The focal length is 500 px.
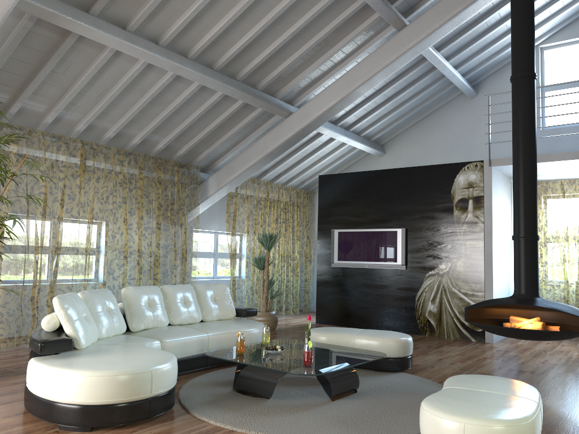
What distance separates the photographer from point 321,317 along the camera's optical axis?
866cm

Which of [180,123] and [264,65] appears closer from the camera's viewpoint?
[264,65]

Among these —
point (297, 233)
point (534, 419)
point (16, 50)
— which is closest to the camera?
point (534, 419)

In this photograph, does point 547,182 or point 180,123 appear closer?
point 180,123

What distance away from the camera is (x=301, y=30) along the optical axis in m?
6.23

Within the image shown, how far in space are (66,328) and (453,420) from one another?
2.78 meters

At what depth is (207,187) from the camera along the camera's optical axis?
8.28 metres

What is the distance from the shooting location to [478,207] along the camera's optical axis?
23.8 feet

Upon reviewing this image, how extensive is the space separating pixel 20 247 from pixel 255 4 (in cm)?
755

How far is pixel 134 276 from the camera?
11.6 m

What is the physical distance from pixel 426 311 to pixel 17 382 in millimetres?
5503

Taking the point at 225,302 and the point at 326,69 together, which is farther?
the point at 326,69

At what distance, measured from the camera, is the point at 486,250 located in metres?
7.14

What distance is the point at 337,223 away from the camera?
8615mm

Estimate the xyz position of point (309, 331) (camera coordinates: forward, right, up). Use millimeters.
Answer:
(4304, 172, -983)

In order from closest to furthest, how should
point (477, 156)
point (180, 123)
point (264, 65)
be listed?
point (264, 65)
point (180, 123)
point (477, 156)

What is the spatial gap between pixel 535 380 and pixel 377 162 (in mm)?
5955

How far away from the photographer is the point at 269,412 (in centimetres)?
355

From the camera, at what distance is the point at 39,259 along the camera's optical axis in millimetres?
10310

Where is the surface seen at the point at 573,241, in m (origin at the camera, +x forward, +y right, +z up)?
(12.41, 7.03, -0.61)

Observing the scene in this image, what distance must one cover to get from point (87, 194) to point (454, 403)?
10344 mm

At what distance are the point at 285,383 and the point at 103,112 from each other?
13.5ft

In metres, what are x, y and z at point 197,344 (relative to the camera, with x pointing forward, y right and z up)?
(4.75, -0.88, -1.21)
